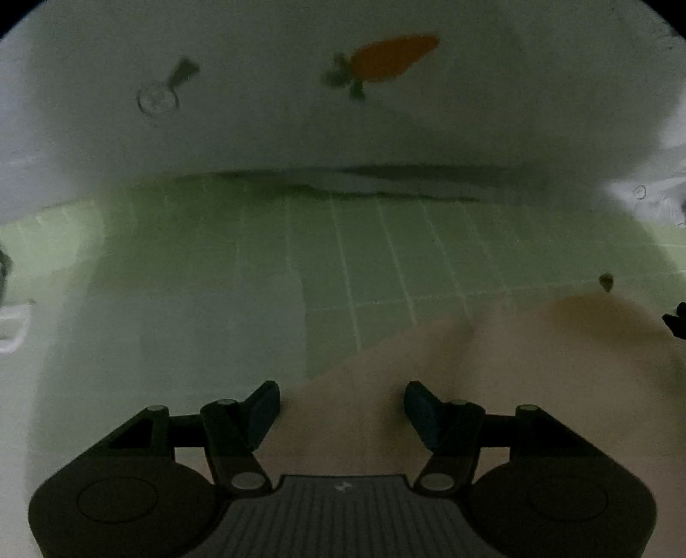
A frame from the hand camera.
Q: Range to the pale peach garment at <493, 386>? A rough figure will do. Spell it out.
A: Seventeen centimetres.
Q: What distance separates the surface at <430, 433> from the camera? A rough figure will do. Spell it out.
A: Eleven centimetres.
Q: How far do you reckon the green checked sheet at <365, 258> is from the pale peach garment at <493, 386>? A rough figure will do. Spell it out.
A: Thirteen centimetres.
